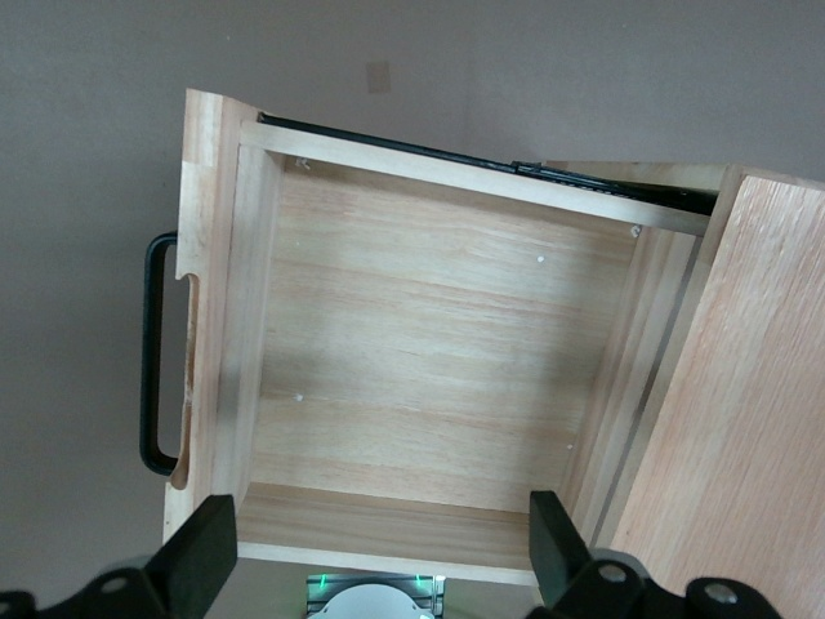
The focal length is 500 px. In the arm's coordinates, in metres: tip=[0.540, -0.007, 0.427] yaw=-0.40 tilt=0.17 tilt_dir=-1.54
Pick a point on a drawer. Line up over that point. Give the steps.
Drawer: pixel (427, 347)
Going straight down, the gripper lands at: (376, 292)
Gap right in the image ≈ 0.038 m
Gap up in the image ≈ -0.046 m
Image right, in the arm's axes = (cos(yaw), sin(yaw)) = (cos(-0.40), sin(-0.40)) = (0.921, -0.389)
Image up, in the arm's axes = (-sin(yaw), cos(yaw)) = (0.389, 0.921)
Move = gap right · image right + gap up · image up = 0.038 · (0.921, -0.389) + (-0.046) · (0.389, 0.921) = (0.017, -0.057) m
Goal = tip + move = (0.540, -0.007) + (0.017, -0.057) = (0.557, -0.064) m
Length of the move = √(0.017² + (-0.057)²) = 0.059 m
Lined up already (within 0.02 m)? 0.059 ≥ 0.02, so no
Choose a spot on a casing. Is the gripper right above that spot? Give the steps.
Casing: pixel (735, 412)
Going straight down, the gripper lands at: (376, 292)
Gap right in the image ≈ 0.203 m
Gap up in the image ≈ -0.042 m
Image right, in the arm's axes = (cos(yaw), sin(yaw)) = (cos(-0.40), sin(-0.40)) = (0.921, -0.389)
Image up, in the arm's axes = (-sin(yaw), cos(yaw)) = (0.389, 0.921)
Move = gap right · image right + gap up · image up = 0.203 · (0.921, -0.389) + (-0.042) · (0.389, 0.921) = (0.171, -0.118) m
Goal = tip + move = (0.540, -0.007) + (0.171, -0.118) = (0.711, -0.125) m
Length of the move = √(0.171² + (-0.118)²) = 0.208 m
Lined up (within 0.02 m)? 0.208 ≥ 0.02, so no
